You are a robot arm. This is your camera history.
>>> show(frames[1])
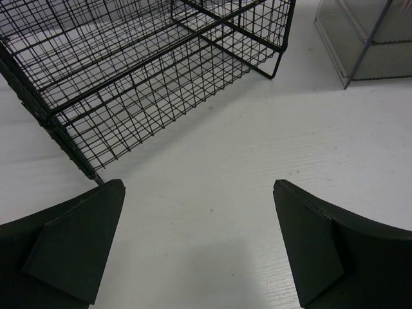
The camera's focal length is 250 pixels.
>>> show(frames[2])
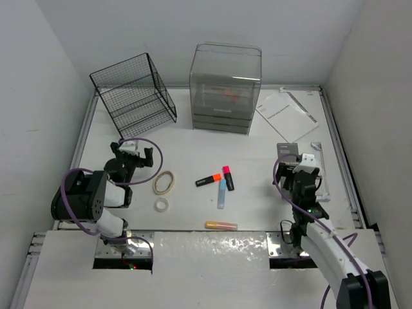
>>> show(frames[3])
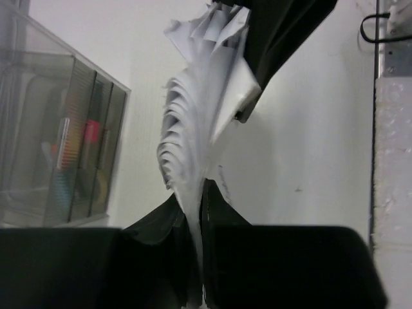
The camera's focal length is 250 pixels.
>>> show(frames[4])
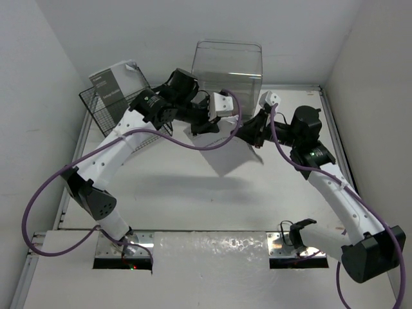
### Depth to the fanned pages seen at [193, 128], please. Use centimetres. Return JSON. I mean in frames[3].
{"result_cm": 11.2}

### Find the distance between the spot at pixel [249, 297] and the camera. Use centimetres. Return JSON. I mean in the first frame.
{"result_cm": 19.1}

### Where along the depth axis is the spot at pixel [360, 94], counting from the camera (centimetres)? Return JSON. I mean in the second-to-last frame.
{"result_cm": 42.6}

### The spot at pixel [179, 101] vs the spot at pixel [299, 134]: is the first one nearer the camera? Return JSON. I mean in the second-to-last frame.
{"result": true}

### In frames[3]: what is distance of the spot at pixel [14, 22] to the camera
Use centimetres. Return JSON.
{"result_cm": 26.4}

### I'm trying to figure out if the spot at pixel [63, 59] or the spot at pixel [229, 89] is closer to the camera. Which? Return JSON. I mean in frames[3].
{"result": "spot at pixel [229, 89]"}

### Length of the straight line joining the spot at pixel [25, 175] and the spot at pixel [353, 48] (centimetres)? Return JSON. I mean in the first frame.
{"result_cm": 40.9}

